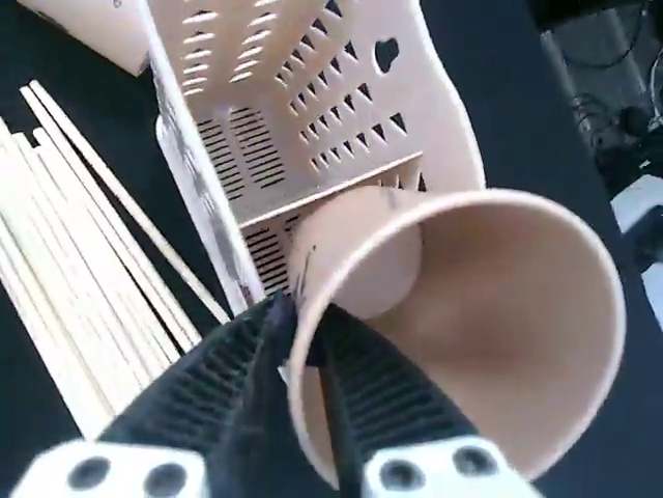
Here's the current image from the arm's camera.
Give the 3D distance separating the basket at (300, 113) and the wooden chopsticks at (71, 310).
approximately 15.6 cm

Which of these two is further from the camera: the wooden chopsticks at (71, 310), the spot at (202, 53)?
the wooden chopsticks at (71, 310)

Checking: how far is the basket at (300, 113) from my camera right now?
approximately 24.3 cm

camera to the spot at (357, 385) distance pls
approximately 9.9 cm

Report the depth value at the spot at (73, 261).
approximately 24.3 cm

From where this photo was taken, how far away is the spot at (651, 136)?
approximately 108.5 cm

